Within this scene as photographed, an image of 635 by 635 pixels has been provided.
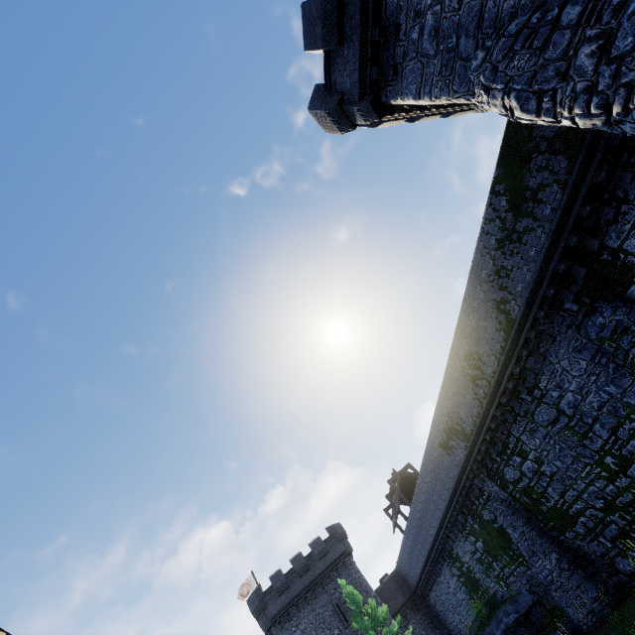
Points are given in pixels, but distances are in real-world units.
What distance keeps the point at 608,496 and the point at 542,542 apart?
5118 millimetres

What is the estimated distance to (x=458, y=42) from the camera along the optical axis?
8633mm

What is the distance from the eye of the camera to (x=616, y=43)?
592 cm

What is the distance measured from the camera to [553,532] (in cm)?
1620

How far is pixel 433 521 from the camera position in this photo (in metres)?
24.7

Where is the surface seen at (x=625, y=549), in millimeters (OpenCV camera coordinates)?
(12409, 9332, 12789)

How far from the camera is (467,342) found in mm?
15469

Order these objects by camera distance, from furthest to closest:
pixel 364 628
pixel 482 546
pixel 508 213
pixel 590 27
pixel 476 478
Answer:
pixel 364 628
pixel 482 546
pixel 476 478
pixel 508 213
pixel 590 27

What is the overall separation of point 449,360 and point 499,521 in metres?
11.0

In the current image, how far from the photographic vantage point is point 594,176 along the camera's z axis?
9477 mm

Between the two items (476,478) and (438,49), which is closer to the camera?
(438,49)

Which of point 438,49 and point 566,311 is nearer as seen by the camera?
point 438,49

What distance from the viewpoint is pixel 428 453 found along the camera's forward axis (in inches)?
858

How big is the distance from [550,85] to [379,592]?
144ft

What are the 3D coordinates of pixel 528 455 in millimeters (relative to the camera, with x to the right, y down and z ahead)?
(10412, 6835, 15680)

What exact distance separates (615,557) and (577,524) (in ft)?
5.03

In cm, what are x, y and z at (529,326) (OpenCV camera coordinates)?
(851, 38, 1276)

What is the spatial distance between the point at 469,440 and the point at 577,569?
272 inches

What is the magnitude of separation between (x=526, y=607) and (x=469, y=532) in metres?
5.56

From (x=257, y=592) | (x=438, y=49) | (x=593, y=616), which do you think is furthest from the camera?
(x=257, y=592)

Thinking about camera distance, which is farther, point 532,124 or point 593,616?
point 593,616

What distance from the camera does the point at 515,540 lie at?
17.3m

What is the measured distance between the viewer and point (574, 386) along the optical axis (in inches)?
496
